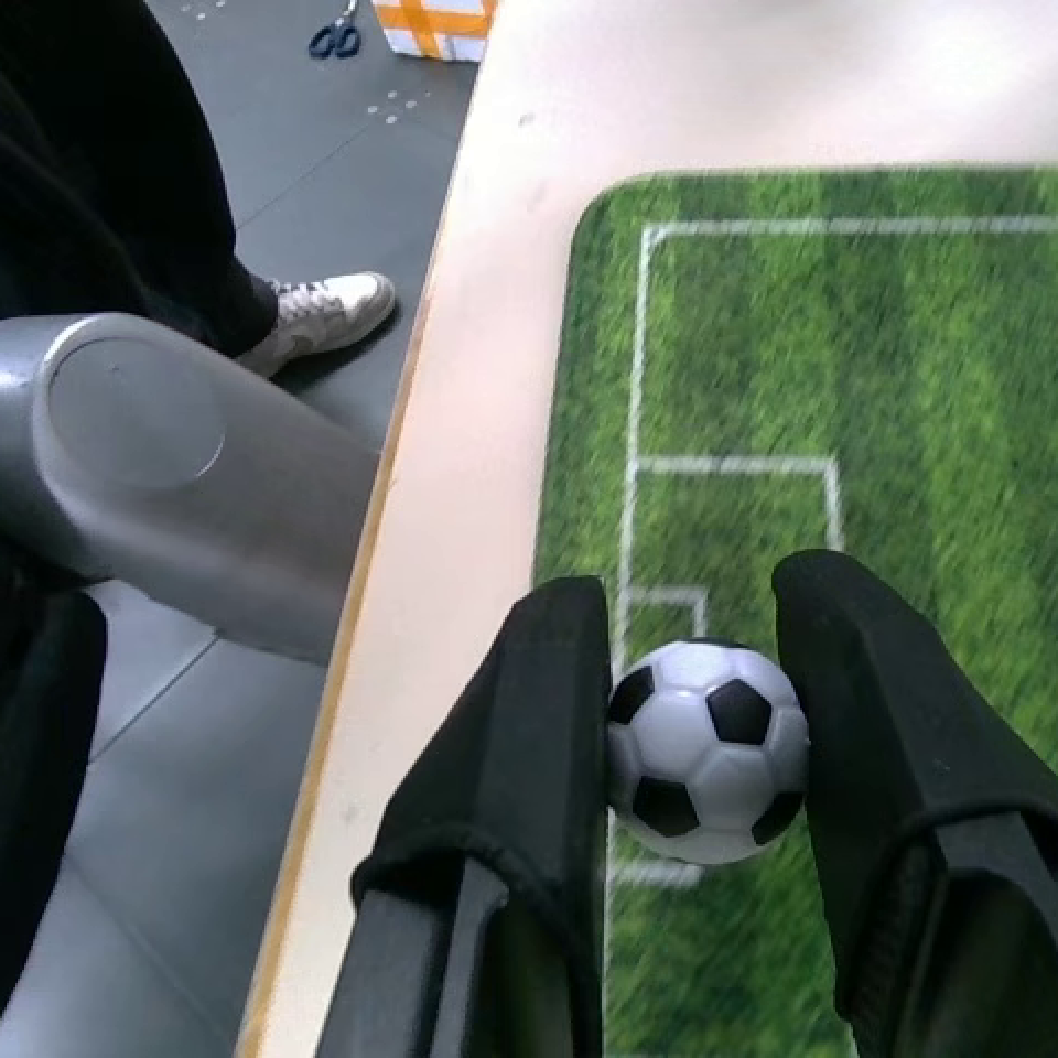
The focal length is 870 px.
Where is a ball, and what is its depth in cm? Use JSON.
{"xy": [706, 748], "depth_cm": 7.8}
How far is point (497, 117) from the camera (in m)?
0.189
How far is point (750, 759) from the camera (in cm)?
7.8
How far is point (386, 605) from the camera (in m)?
0.139
